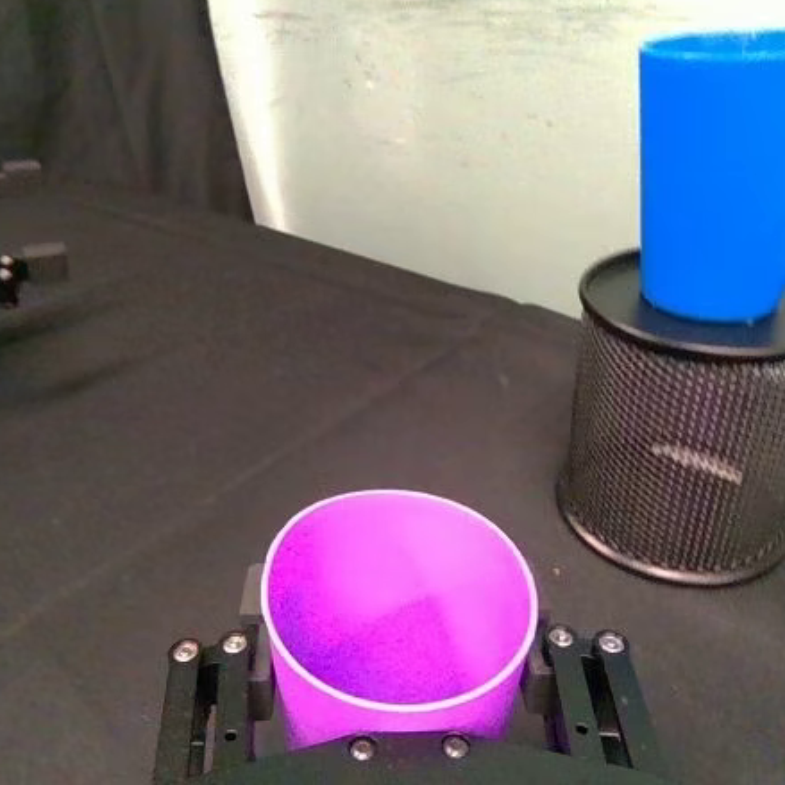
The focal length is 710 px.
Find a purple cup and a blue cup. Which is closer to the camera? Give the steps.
Purple cup: pixel (399, 598), depth ≈ 16.5 cm
Blue cup: pixel (744, 109), depth ≈ 19.0 cm
Compare the depths: 16.5 < 19.0
Answer: purple cup
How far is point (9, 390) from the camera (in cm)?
41.2
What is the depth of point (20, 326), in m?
0.49
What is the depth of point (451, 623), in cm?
16.2
